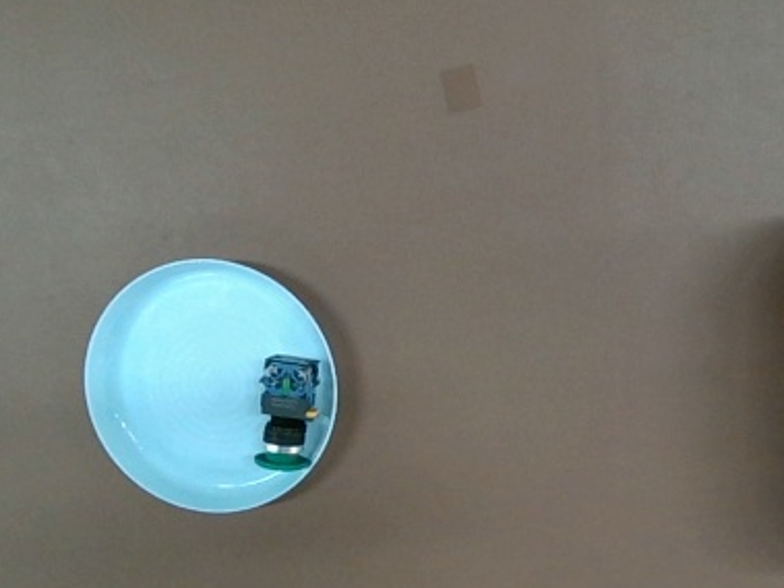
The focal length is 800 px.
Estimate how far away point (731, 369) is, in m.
0.563
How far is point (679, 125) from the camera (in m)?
0.541
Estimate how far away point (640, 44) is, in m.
0.535
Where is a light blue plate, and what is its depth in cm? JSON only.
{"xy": [183, 342], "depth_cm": 58.3}
